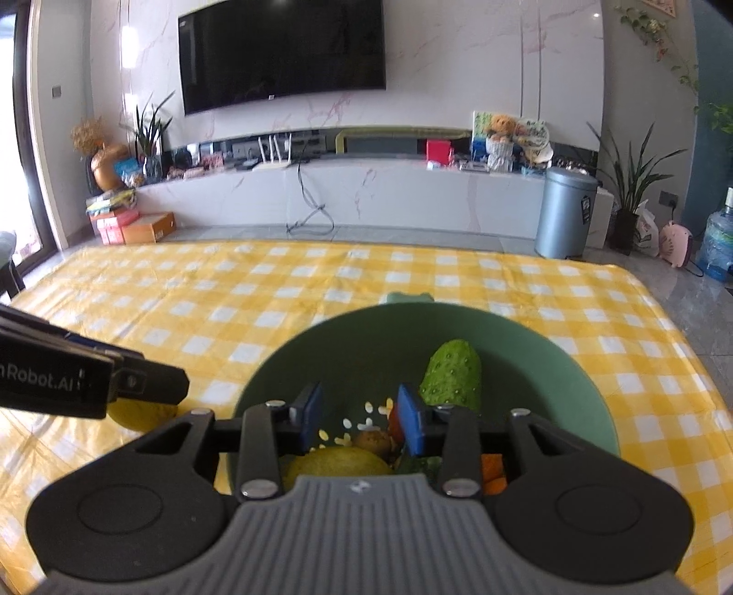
- I want to know how far the surface at (385,511) is from the camera.
- 0.050 metres
- If I drew a straight line from the small brown fruit at (371,440) to the green bowl at (527,339), how long would it be?
- 0.119 metres
- Say the depth of the green bowl at (527,339).
- 0.202 metres
- So how far away from us is the surface at (449,270) in this picture?
- 0.437 metres
